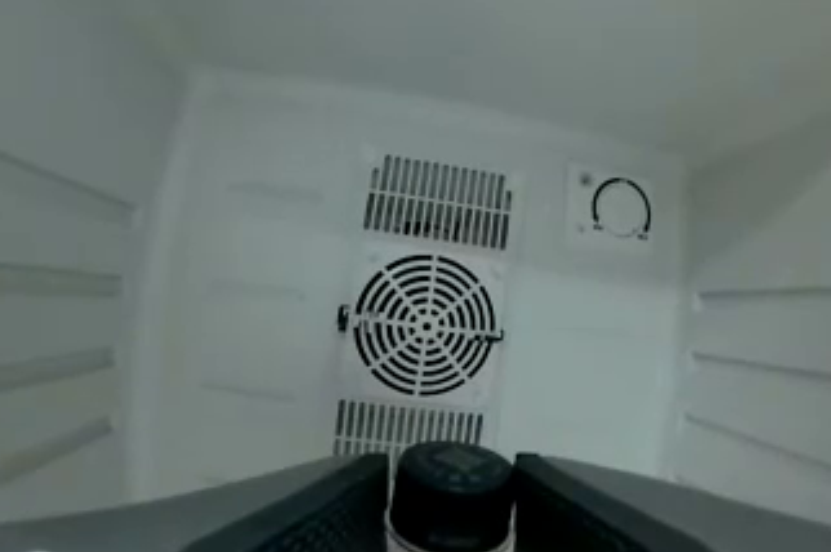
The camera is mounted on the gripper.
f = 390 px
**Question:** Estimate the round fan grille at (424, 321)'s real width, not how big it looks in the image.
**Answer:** 8.3 centimeters

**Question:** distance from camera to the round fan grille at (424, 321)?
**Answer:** 22.7 centimeters

